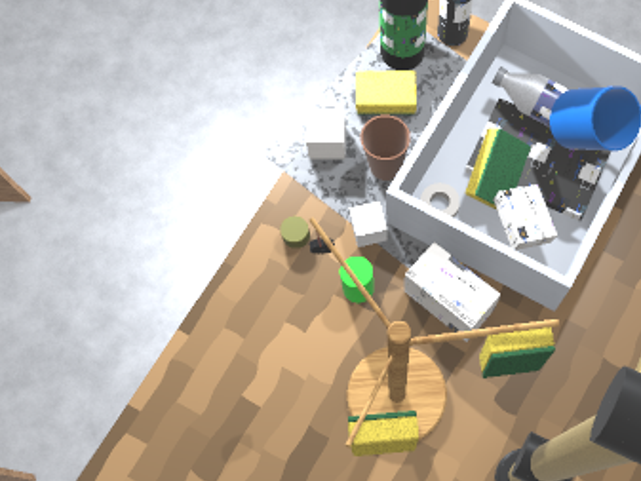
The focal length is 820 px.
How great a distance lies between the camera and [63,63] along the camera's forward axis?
220.1 centimetres

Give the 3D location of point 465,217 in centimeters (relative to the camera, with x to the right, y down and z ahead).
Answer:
(23.3, -3.7, 130.4)

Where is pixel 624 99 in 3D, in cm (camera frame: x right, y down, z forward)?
(44.5, -20.7, 117.0)

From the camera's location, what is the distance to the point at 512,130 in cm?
133.1

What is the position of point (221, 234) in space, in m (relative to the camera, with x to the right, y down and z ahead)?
(-0.228, -0.012, 2.001)

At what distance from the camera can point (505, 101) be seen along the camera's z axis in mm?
1351

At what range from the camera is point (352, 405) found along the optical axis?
3.944 ft

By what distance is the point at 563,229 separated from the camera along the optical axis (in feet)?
4.210

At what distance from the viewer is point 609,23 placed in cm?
212.7

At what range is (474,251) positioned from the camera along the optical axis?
1.213 metres

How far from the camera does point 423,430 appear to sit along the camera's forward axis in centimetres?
118.0

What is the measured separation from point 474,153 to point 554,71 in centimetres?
22.0

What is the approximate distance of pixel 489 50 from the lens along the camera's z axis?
1.324m
